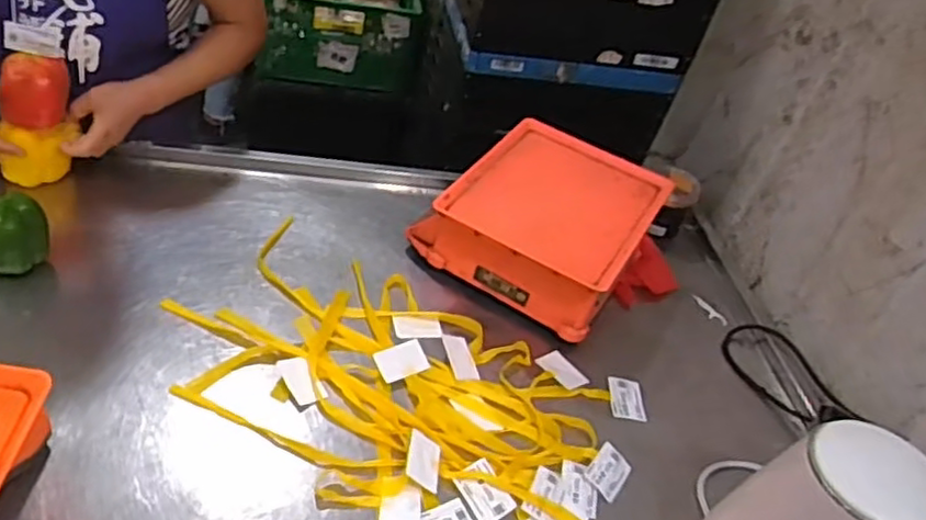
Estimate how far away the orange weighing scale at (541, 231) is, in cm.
101.8
